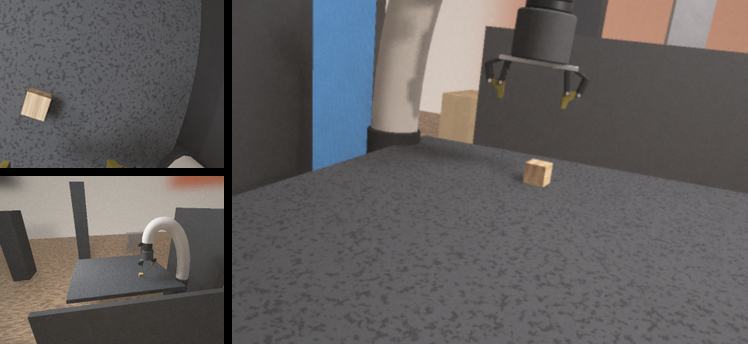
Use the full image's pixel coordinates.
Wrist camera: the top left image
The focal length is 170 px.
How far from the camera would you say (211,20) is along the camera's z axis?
540 mm

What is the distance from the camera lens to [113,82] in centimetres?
23.9

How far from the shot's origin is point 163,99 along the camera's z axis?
0.892 feet

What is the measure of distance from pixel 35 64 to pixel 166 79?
0.194 m

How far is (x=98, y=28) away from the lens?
221 mm

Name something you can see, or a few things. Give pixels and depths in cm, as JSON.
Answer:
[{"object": "cube", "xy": [36, 104], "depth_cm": 18.0}]

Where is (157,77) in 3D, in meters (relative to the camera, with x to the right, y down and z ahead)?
(0.071, -0.010, 0.262)

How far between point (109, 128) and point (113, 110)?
0.095 feet

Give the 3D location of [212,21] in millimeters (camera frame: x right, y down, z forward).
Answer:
(377, -221, 536)

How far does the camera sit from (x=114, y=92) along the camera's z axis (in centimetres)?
24.1

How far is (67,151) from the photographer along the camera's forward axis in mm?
230

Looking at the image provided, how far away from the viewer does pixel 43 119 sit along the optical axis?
0.185 m

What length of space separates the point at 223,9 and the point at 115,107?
545mm

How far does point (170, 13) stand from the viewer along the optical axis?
258mm

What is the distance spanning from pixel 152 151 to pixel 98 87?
15.1 cm
